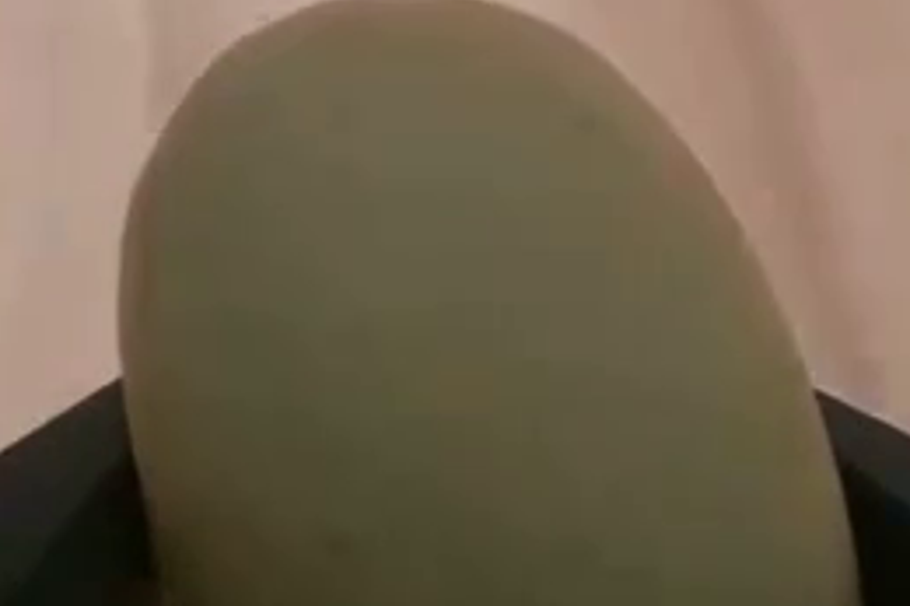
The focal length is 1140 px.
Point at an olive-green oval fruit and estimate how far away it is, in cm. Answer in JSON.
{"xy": [488, 453], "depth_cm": 6.8}
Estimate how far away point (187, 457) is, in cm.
7.6
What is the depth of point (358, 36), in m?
0.082
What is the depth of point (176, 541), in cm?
7.7
